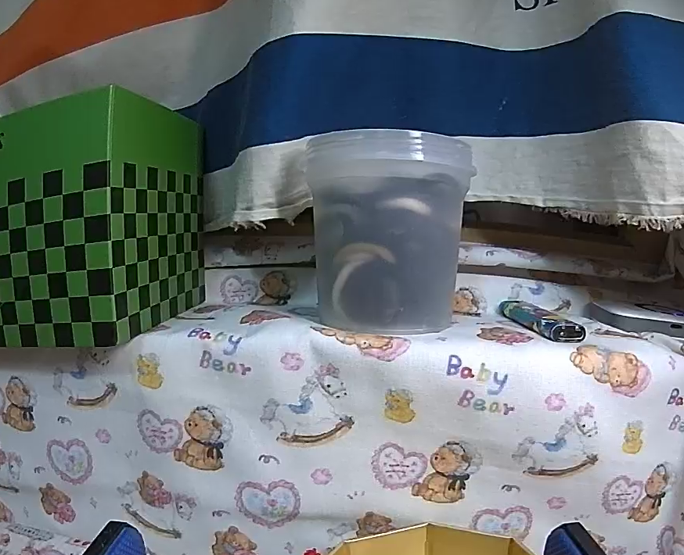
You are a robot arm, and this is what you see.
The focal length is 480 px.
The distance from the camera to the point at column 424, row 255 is 243 millimeters.
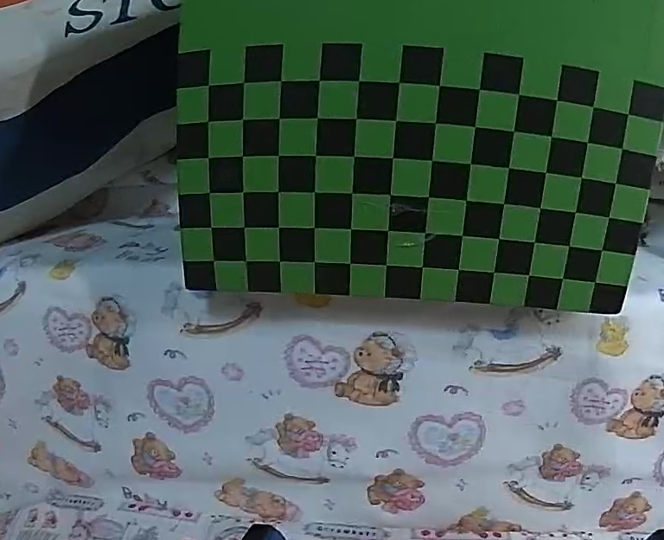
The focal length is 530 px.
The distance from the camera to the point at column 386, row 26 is 164 millimeters.
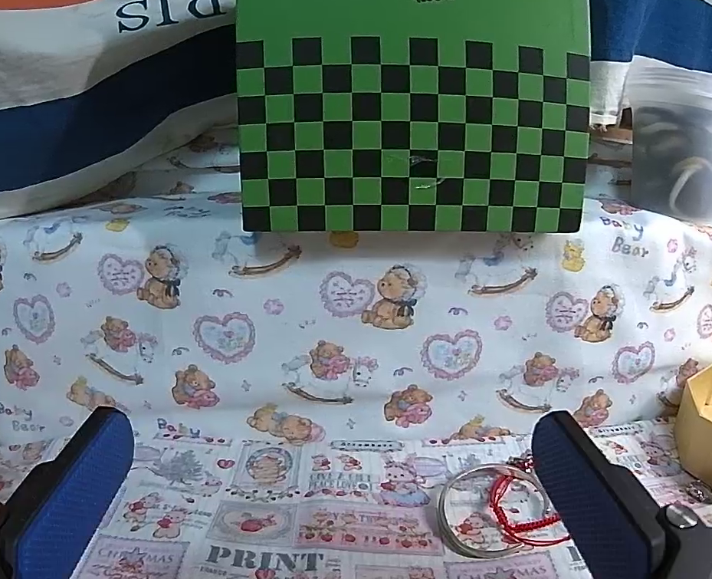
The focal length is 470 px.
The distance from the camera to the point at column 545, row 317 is 266 millimeters.
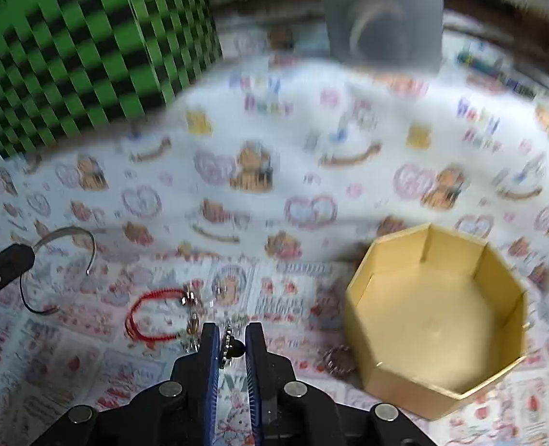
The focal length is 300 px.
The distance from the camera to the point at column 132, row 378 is 166 millimeters.
